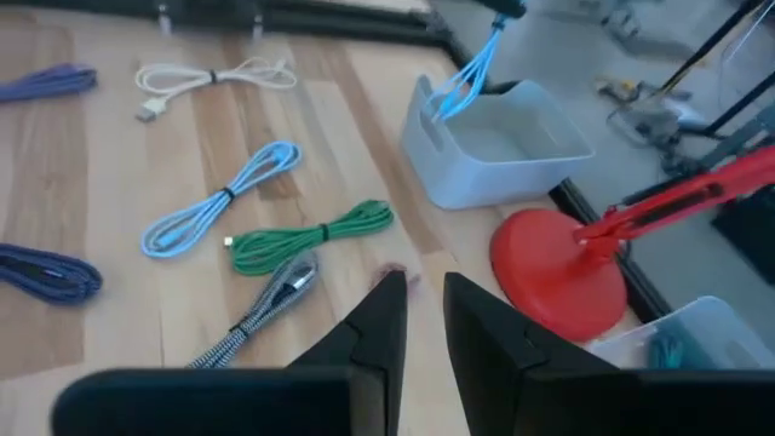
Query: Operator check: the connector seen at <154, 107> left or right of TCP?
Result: left
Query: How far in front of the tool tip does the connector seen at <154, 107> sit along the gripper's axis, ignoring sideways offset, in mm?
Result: 308 millimetres
